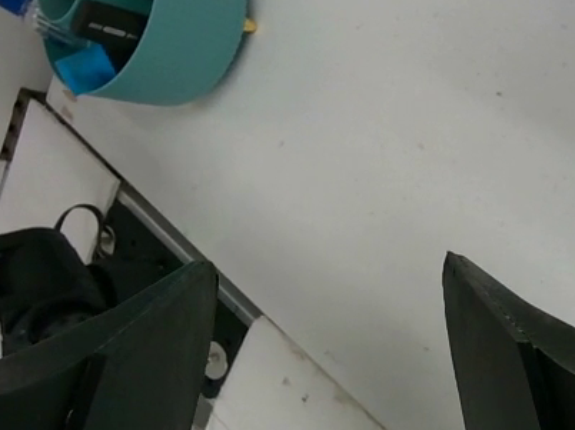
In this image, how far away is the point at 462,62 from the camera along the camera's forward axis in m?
0.321

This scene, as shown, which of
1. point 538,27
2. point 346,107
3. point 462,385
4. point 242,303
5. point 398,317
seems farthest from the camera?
point 242,303

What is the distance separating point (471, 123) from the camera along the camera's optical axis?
31.8cm

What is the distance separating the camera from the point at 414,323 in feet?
1.131

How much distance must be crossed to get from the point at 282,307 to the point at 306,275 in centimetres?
3.4

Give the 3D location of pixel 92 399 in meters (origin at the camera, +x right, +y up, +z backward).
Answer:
(-0.027, -0.026, -0.083)

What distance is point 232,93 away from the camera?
448 millimetres

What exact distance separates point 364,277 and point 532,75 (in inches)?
6.39

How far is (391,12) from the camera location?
35.2 centimetres

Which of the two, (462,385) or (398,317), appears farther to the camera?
(398,317)

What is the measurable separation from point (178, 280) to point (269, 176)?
29.9 cm

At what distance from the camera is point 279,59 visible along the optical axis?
0.415 meters

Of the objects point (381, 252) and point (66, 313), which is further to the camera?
point (66, 313)

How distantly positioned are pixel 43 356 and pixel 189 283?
43mm

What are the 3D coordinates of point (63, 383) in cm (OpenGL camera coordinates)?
(-2.9, -2.2, -7.7)

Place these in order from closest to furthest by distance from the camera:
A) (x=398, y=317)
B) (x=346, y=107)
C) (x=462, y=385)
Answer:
1. (x=462, y=385)
2. (x=398, y=317)
3. (x=346, y=107)

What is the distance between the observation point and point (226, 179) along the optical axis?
0.452m

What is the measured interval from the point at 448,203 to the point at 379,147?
0.060 m

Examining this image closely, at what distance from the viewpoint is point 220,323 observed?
17.95 inches

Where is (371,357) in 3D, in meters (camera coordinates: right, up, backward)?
(0.054, -0.093, -0.366)

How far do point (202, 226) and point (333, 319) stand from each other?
146mm

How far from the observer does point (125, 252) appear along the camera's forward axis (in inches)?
21.19

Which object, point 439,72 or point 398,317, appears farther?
point 398,317
